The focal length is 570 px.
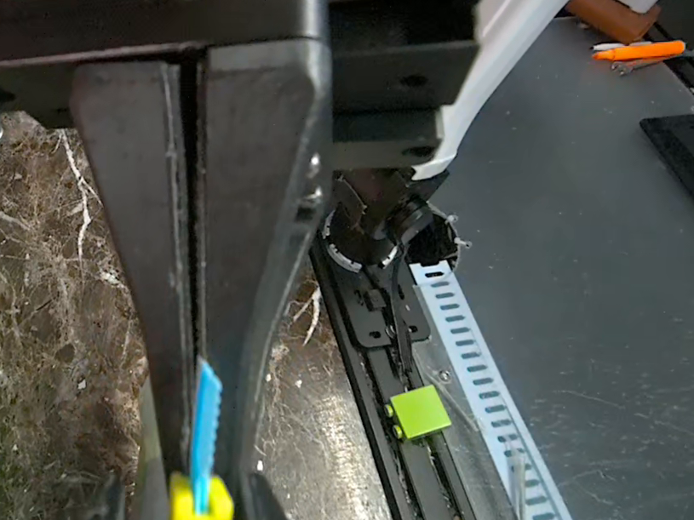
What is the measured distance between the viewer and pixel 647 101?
0.818m

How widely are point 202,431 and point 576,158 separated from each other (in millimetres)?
715

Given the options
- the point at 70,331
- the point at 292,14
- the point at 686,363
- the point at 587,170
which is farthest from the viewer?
the point at 587,170

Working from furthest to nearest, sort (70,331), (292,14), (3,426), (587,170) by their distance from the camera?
1. (587,170)
2. (70,331)
3. (3,426)
4. (292,14)

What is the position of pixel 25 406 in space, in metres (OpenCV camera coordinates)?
(-0.262, 0.116, 0.436)

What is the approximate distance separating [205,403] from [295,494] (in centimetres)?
41.1

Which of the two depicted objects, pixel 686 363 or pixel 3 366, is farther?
pixel 686 363

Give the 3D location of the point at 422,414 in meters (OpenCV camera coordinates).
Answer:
(0.053, 0.114, 0.522)

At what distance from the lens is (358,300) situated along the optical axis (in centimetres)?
56.2

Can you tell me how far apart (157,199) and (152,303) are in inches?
0.63

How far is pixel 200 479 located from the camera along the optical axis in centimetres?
8.9

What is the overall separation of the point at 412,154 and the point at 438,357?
441 mm

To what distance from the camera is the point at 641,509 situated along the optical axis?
1.816 feet

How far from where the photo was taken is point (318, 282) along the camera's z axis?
56.8 centimetres

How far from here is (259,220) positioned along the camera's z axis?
92 millimetres

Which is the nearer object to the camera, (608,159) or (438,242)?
(438,242)

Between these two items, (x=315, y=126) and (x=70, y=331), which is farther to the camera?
(x=70, y=331)

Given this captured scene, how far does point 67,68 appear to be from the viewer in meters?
0.087

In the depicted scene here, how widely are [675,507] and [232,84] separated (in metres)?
0.574

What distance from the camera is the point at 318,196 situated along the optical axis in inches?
4.89

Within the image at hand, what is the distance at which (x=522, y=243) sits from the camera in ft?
2.155

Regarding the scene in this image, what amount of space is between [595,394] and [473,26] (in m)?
0.536

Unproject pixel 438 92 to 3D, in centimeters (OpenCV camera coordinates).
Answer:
(1.8, -3.3, 12.4)
